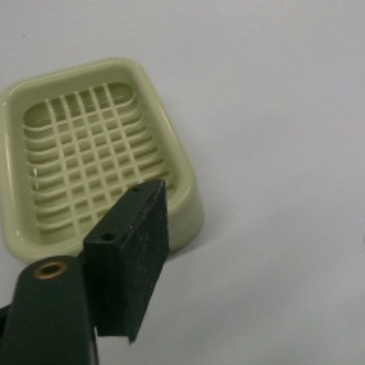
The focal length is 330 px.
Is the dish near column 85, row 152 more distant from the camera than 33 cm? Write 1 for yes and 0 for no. 0
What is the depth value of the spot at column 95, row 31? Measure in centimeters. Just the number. 28.9
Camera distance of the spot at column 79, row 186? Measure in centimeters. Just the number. 17.9
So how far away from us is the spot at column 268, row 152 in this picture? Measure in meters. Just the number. 0.198
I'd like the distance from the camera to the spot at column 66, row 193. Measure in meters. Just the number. 0.178
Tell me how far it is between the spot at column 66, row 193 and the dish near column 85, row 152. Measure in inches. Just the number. 1.0
